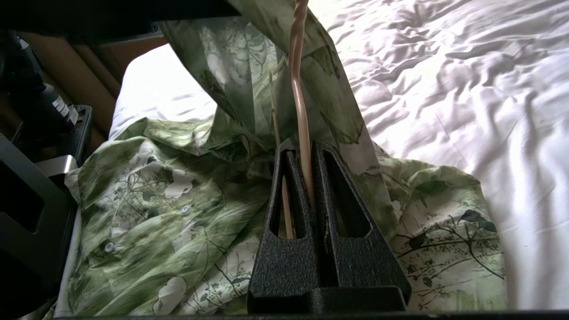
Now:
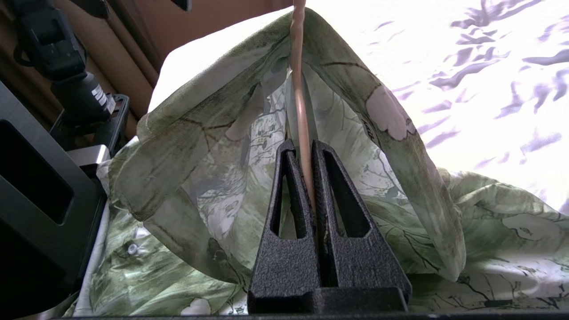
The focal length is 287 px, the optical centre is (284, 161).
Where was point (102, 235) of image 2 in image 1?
[75, 241]
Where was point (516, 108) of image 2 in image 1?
[442, 96]
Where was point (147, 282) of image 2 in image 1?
[127, 273]
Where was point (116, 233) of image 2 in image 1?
[91, 236]
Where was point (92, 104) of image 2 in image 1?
[54, 116]
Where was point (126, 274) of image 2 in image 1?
[105, 270]
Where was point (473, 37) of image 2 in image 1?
[408, 37]
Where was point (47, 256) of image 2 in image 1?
[23, 263]
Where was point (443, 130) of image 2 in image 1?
[385, 118]
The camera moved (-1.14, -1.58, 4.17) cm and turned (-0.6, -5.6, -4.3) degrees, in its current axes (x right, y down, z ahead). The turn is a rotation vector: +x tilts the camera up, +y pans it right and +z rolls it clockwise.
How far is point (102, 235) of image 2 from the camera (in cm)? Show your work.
Same point in image 1: (75, 241)
Lens distortion: small
Corrected for the turn = (75, 241) rotated by (0.6, 5.6, 4.3) degrees = (111, 219)
Disparity in y = 219 - 235 = -16 px
Pixels from centre = 219 - 161 = 58 px
Depth = (focal length · move down - pixels from centre · move ahead) / disparity = (287 · (-1.58) - 58 · 4.17) / (-16) = (-453.46 - 241.86) / (-16) = -695.32 / (-16) = 43.5 cm
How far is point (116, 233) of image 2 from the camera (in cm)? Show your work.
Same point in image 1: (91, 236)
Lens distortion: small
Corrected for the turn = (91, 236) rotated by (0.6, 5.6, 4.3) degrees = (125, 216)
Disparity in y = 216 - 233 = -17 px
Pixels from centre = 216 - 161 = 55 px
Depth = (focal length · move down - pixels from centre · move ahead) / disparity = (287 · (-1.58) - 55 · 4.17) / (-17) = (-453.46 - 229.35) / (-17) = -682.81 / (-17) = 40.2 cm
